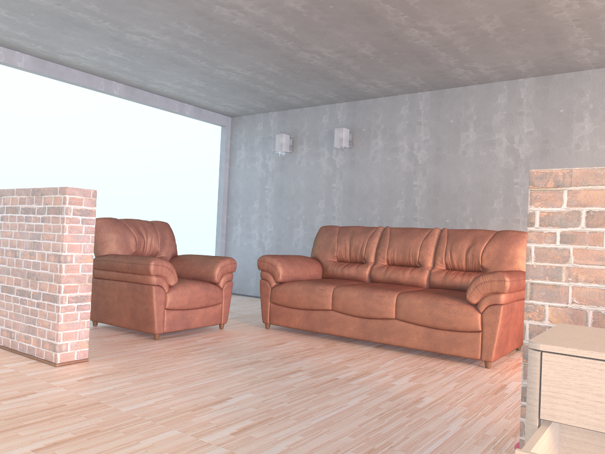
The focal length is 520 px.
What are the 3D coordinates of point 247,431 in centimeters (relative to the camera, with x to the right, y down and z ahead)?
(-23, 85, 219)

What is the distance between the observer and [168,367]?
3157mm

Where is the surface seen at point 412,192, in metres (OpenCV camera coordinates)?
(1.20, -0.38, 5.74)

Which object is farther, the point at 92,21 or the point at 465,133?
the point at 465,133

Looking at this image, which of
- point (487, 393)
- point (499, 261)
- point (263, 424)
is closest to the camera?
point (263, 424)

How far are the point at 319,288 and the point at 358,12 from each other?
2.14 metres

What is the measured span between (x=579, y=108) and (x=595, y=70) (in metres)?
0.36

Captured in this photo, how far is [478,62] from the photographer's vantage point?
4.73m

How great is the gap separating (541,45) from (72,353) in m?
4.15

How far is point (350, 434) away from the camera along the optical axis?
221 centimetres

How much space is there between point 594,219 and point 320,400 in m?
1.65

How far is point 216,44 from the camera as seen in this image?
457 centimetres

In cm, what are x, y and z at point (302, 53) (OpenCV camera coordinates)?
(0, -155, 469)

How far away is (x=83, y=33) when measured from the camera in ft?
14.6

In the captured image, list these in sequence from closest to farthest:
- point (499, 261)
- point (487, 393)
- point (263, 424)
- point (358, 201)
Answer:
point (263, 424)
point (487, 393)
point (499, 261)
point (358, 201)

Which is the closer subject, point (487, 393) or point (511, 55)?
point (487, 393)

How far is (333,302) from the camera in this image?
421cm

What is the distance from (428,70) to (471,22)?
44.4 inches

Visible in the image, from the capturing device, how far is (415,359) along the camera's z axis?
3688 millimetres

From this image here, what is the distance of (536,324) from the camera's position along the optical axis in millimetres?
1562

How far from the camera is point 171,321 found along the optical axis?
4028 mm

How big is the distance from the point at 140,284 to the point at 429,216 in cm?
312

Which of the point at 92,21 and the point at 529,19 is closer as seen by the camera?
the point at 529,19
